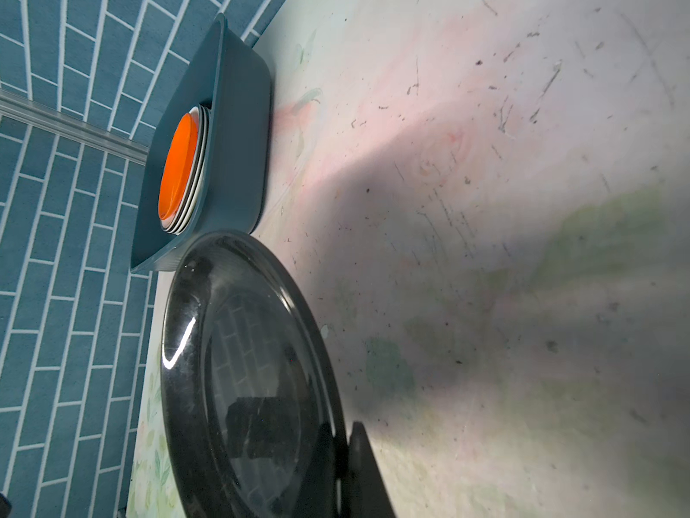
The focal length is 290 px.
Question: Along the viewing direction, how far away is the point at 226,152?
Answer: 29.1 centimetres.

Question: camera to the point at 82,216 distance pls
Answer: 62.2 centimetres.

Question: Is the point at 349,67 in excess of 50 centimetres from the lens? (yes/no)
Answer: No.

